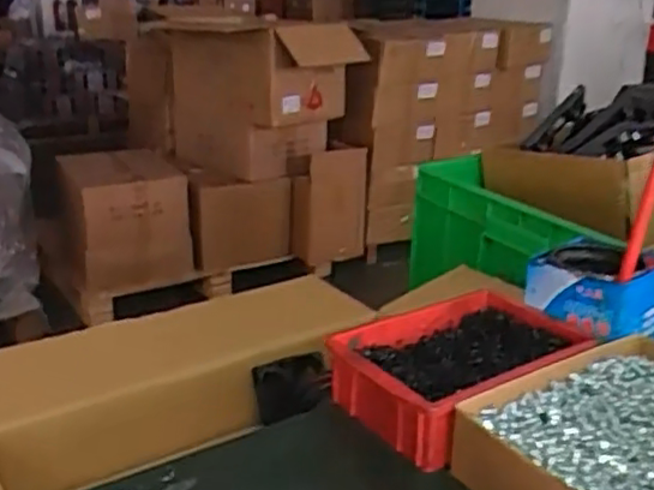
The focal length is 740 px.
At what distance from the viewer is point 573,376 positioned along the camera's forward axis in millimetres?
579

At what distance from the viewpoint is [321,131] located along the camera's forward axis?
292.1cm

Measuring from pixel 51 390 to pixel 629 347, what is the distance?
669mm

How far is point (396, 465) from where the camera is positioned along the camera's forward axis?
1.791 ft

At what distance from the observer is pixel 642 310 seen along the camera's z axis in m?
0.645

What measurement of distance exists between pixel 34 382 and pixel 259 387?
0.916 ft

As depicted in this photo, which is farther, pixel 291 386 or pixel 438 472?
pixel 291 386

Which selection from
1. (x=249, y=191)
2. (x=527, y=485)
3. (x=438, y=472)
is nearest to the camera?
(x=527, y=485)

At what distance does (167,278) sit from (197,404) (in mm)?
1966

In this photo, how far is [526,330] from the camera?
664mm

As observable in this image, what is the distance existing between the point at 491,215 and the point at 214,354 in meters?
0.500

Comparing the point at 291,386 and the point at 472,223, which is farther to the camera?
the point at 472,223

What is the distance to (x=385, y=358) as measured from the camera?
631mm

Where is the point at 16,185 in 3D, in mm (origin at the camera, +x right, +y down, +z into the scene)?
(-1079, -206, 2605)

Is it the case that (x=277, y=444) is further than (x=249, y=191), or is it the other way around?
(x=249, y=191)

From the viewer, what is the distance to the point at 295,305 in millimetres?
1057

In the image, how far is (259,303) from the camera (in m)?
1.075

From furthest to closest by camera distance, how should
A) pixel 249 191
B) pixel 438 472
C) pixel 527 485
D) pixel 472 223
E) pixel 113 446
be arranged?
pixel 249 191 > pixel 472 223 > pixel 113 446 > pixel 438 472 > pixel 527 485

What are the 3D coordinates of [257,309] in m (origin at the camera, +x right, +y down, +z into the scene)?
(-0.099, 0.091, 1.056)

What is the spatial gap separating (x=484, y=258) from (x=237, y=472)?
77.0cm

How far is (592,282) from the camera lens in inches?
25.06

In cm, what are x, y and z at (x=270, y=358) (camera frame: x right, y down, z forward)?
(-7.5, 15.0, 98.5)

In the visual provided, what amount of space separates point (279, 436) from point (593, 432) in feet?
0.761
